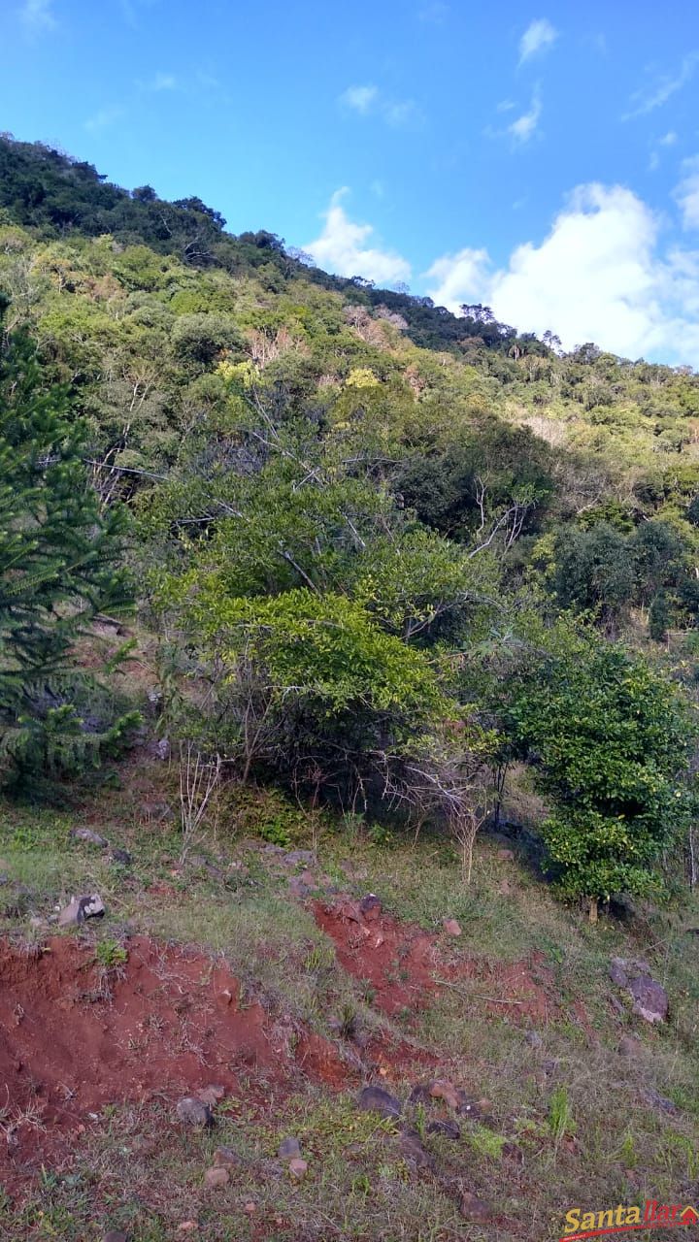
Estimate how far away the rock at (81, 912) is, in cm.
527.5
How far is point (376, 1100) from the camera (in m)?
4.66
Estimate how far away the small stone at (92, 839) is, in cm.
738.3
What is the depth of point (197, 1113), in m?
4.12
